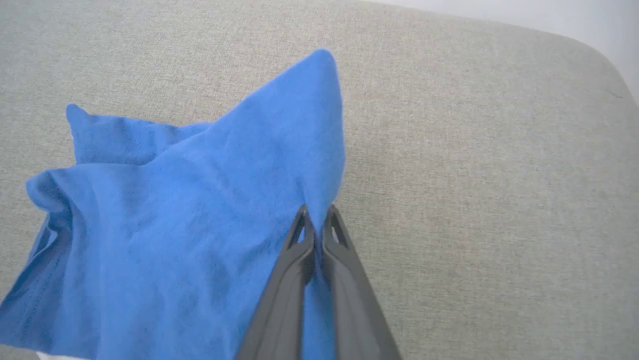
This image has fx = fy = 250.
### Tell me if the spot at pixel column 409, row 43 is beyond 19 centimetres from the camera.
Yes.

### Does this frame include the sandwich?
No.

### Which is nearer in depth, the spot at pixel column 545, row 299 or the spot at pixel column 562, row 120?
The spot at pixel column 545, row 299.

